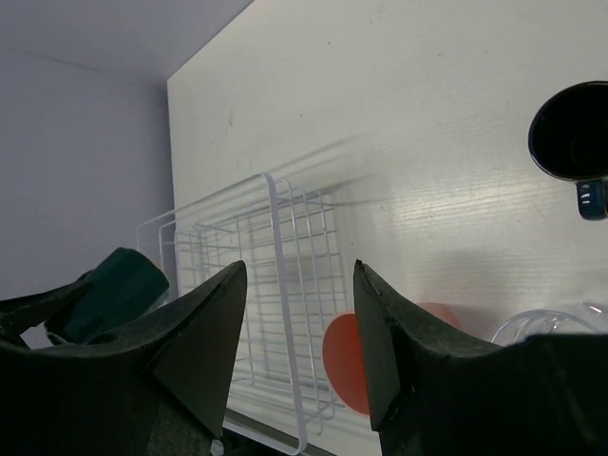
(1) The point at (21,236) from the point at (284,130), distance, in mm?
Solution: Best guess: 524 millimetres.
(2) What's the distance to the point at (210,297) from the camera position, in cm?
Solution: It's about 10.3 centimetres away.
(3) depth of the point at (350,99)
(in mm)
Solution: The depth is 472 millimetres.
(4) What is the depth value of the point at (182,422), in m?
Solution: 0.079 metres from the camera.
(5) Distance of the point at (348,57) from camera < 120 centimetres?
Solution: Yes.
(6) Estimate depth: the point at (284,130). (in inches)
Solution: I'd say 22.2 inches.
